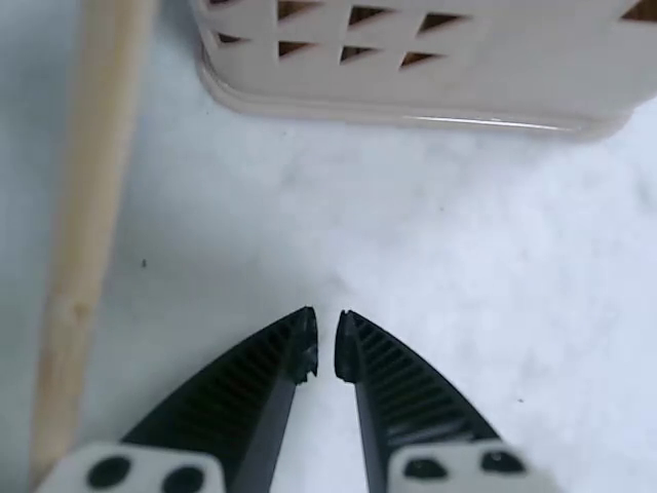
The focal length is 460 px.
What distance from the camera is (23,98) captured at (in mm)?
158

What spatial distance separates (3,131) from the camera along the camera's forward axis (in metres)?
0.16

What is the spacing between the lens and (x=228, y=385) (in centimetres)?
9.8

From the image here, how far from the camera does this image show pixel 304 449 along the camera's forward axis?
0.16 meters

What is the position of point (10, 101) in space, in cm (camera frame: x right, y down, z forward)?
(-11.3, -5.0, 15.8)

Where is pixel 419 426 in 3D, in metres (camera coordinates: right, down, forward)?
(0.015, 0.034, 0.087)

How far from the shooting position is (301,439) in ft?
0.51

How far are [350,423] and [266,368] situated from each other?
0.06m

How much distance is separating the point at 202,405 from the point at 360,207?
0.317 ft

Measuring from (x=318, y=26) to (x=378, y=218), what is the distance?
0.07 m

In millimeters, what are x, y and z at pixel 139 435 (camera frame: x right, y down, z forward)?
(-37, 34, 84)

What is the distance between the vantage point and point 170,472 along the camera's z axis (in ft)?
0.24

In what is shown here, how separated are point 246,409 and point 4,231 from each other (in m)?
0.12

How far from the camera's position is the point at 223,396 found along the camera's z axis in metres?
0.10

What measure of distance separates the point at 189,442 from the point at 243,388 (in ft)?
0.06

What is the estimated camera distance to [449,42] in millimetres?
151

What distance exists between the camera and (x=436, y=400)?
0.10 metres
